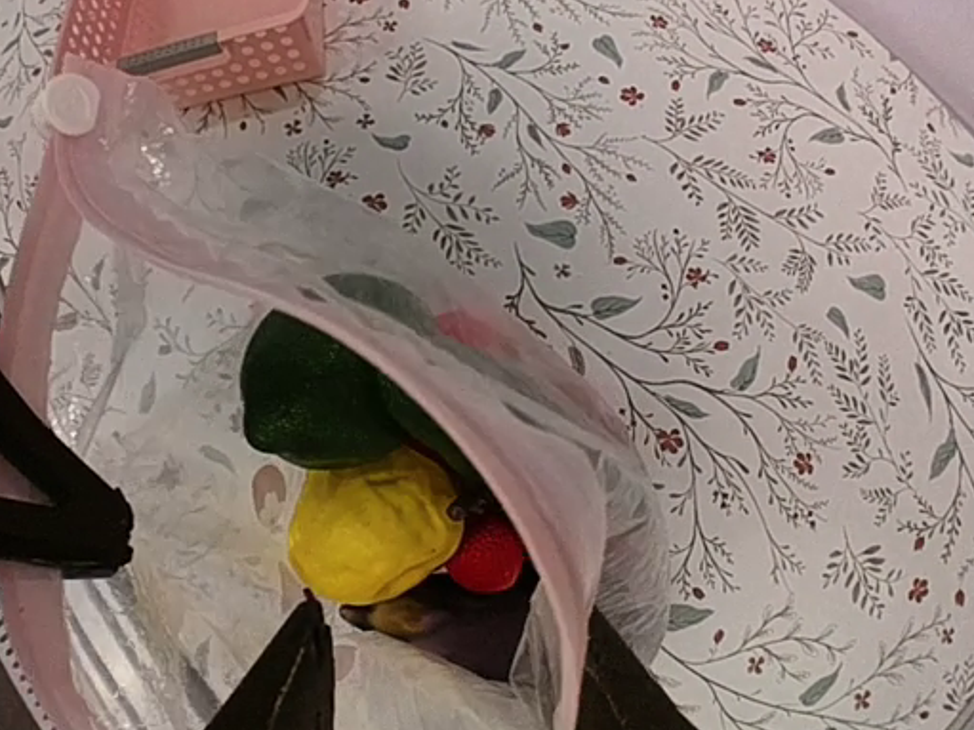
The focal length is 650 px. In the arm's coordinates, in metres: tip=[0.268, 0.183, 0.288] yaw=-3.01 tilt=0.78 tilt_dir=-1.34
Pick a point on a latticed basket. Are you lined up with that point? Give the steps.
Latticed basket: pixel (229, 61)
Spot straight below the gripper: (484, 557)
Offset right in the picture ~ -0.166 m
Offset up in the picture ~ 0.318 m
Picture right, in the arm's axes = (cos(yaw), sin(yaw)) = (cos(-3.01), sin(-3.01)) = (-0.991, -0.131)
Picture up, in the arm's axes = (-sin(yaw), cos(yaw)) = (0.131, -0.991)
Move = offset right * picture right + offset up * picture up = -0.166 * (-0.991, -0.131) + 0.318 * (0.131, -0.991) = (0.206, -0.293) m
Target = tip + move = (0.268, 0.183) + (0.206, -0.293) = (0.474, -0.110) m
Length of the move = sqrt(0.206**2 + (-0.293)**2) = 0.358 m
Lined up (within 0.02 m)? 0.358 >= 0.02, so no
